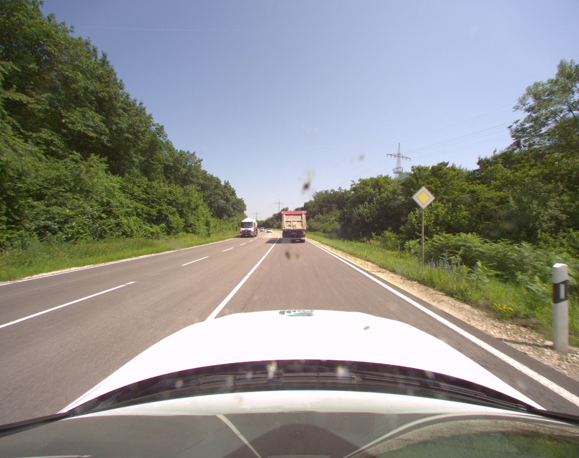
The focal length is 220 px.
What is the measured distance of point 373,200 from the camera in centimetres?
2603

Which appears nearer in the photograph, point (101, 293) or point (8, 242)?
point (101, 293)

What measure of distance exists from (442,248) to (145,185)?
27006 millimetres

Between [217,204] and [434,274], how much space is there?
64.8 metres

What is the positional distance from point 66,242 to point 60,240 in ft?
1.95

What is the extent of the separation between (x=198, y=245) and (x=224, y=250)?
814 cm

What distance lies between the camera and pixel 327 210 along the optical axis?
2436 inches

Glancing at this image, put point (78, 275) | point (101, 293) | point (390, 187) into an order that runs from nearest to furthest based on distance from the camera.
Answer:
point (101, 293) → point (78, 275) → point (390, 187)

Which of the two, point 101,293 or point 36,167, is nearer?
point 101,293

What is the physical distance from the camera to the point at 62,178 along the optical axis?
14.0m

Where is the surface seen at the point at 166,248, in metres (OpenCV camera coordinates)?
(-10.17, 1.62, 17.27)

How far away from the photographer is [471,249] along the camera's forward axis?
7602mm

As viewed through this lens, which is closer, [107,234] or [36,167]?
[36,167]

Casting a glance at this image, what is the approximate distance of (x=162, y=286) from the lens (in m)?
5.88

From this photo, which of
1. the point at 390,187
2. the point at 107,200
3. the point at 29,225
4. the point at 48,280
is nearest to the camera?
the point at 48,280

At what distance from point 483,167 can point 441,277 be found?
2887 centimetres

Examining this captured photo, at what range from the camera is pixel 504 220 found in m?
10.5

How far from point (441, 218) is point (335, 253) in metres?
7.33

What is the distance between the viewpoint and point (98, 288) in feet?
18.8

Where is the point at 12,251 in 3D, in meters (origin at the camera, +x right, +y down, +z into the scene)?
(-14.21, 1.19, 10.96)

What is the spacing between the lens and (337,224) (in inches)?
1480

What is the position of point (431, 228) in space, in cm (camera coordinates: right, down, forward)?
(881, 8, 1378)

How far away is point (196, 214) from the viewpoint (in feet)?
103
